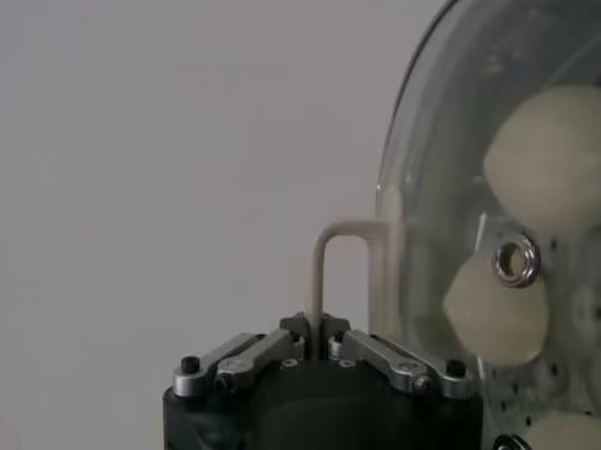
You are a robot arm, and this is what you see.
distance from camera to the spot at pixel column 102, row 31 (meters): 0.482
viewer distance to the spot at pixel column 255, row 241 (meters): 0.471
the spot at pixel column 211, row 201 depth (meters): 0.470
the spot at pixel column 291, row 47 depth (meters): 0.496
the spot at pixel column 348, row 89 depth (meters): 0.494
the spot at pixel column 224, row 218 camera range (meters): 0.470
